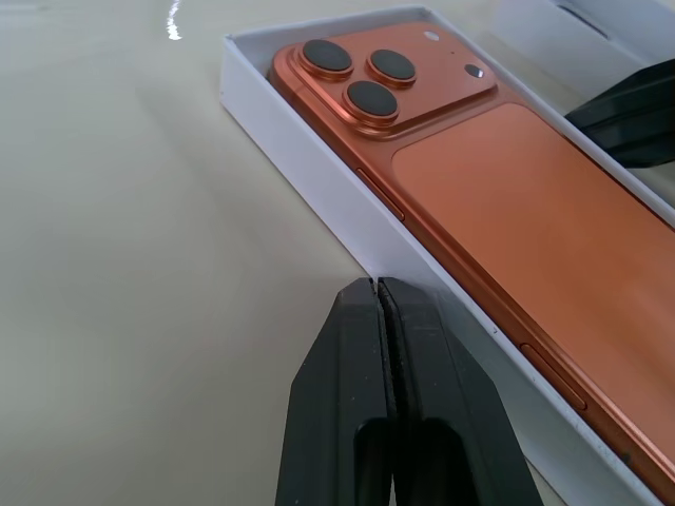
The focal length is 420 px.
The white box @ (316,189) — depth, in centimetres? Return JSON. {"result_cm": 11.0}
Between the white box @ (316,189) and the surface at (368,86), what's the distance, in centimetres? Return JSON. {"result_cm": 3.1}
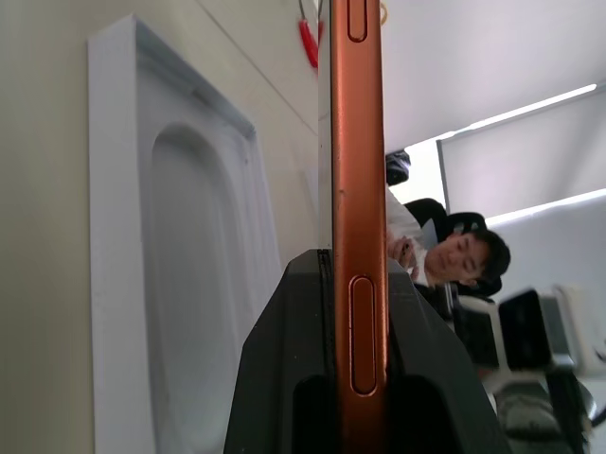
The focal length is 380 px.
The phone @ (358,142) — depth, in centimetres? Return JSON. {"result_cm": 6.5}
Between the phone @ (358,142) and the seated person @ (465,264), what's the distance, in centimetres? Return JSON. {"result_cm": 111.2}
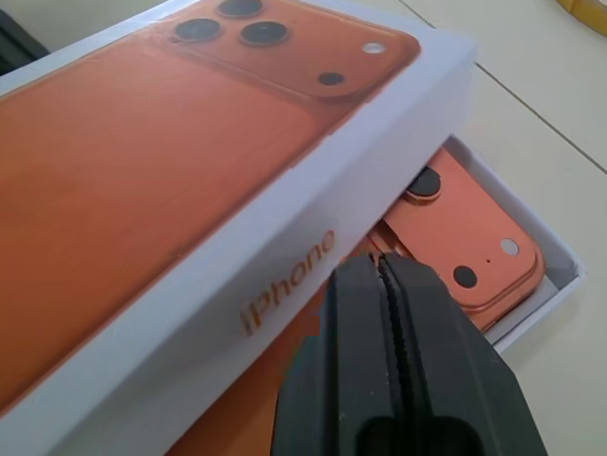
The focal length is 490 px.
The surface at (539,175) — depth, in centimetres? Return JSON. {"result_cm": 19.3}
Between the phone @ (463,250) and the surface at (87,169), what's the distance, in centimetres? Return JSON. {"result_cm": 10.2}
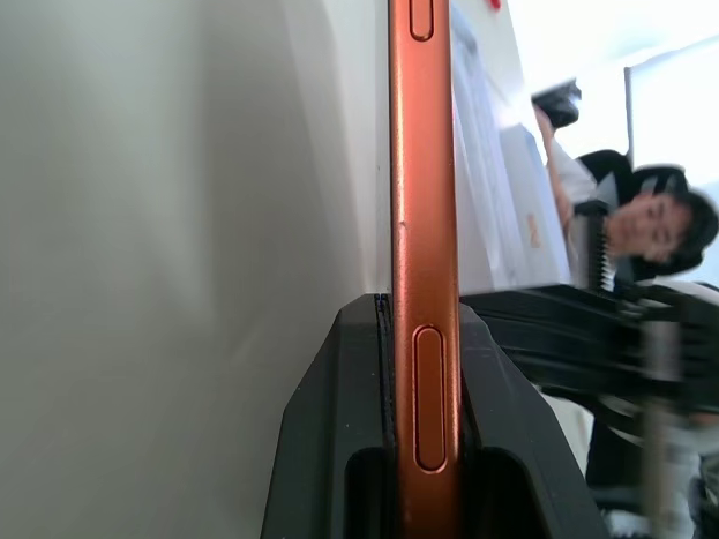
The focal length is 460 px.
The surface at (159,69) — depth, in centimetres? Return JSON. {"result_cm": 9.3}
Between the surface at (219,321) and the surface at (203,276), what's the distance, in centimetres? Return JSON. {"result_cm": 0.9}
